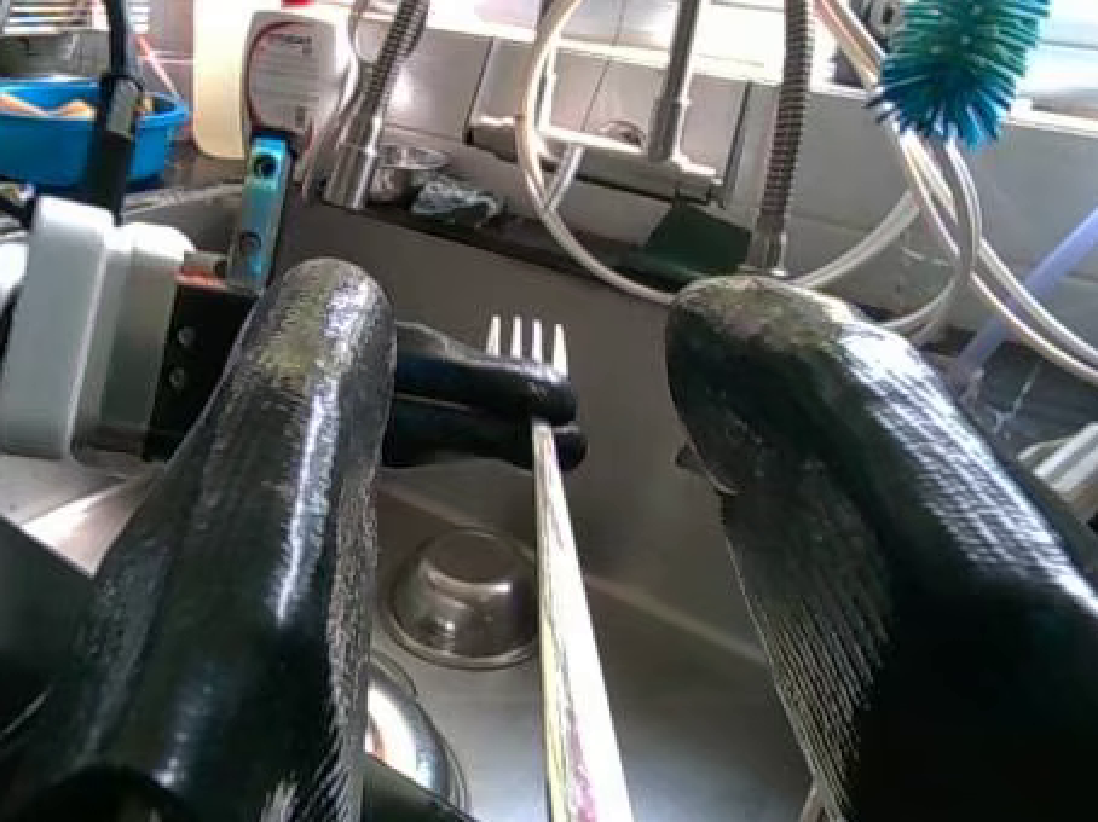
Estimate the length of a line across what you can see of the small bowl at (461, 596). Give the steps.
Actual size: about 9.4 cm
Edge pixels: (461, 530), (461, 666)
Apparent size = 666 - 530 = 136 px
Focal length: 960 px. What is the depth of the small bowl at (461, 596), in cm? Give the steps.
Depth = focal length * actual size / apparent size = 960 * 9.4 / 136 = 66.4 cm
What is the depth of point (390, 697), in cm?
56.1
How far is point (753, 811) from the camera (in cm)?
51.4
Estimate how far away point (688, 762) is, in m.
0.542
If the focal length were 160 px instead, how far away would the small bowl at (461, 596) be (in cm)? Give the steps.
Depth = focal length * actual size / apparent size = 160 * 9.4 / 136 = 11.1 cm
